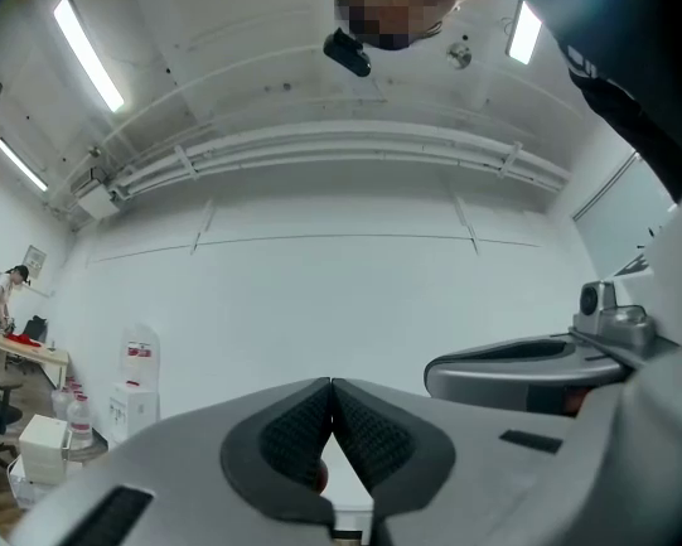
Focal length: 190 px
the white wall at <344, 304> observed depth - 4.1 feet.
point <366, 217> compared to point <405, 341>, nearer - Point <405, 341>.
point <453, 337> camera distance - 3.7 feet.
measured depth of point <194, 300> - 4.2 feet.
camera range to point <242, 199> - 5.8 feet.
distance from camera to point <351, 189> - 5.8 feet.
